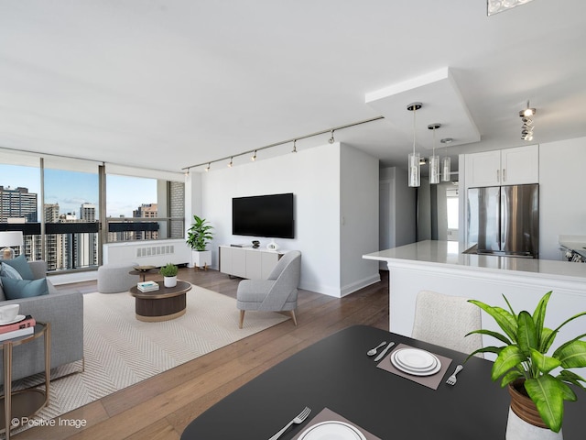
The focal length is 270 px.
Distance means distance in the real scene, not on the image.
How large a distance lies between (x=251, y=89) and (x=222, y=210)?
4453 mm

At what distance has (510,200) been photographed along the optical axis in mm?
4320

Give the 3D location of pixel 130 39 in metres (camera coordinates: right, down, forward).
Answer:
(-1.13, -1.25, 1.86)

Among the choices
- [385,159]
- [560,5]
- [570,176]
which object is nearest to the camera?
[560,5]

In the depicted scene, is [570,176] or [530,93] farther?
[570,176]

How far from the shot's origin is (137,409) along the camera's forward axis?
186cm

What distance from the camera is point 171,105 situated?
2.94 meters

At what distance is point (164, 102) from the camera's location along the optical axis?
285cm

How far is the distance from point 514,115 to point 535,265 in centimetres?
192

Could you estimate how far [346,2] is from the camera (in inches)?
59.9

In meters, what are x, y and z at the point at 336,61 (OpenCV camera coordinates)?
(0.34, -1.23, 2.09)

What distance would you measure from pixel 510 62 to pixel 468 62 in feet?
1.01

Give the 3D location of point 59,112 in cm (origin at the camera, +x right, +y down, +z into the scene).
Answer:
(-272, -125, 312)

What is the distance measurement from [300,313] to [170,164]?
4620 millimetres

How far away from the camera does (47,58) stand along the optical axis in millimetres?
2078

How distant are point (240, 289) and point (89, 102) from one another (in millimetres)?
2619

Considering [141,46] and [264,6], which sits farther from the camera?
[141,46]

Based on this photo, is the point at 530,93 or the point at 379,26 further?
the point at 530,93

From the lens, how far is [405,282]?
2.49 metres

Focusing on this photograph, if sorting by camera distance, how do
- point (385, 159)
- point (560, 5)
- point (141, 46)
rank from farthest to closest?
point (385, 159)
point (141, 46)
point (560, 5)

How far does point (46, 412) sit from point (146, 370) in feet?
2.12

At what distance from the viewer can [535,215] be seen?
4.13 meters

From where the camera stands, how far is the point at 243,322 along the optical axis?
10.7 ft
